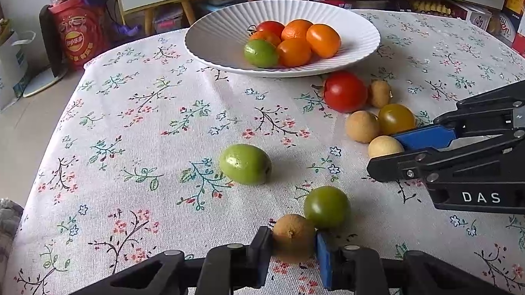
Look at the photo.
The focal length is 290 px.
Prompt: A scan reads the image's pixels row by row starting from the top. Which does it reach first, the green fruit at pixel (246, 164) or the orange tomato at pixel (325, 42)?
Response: The orange tomato

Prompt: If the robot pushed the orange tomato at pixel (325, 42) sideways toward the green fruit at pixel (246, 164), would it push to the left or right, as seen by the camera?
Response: Left

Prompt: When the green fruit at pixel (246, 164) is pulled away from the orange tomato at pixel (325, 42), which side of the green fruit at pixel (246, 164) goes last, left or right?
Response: Right

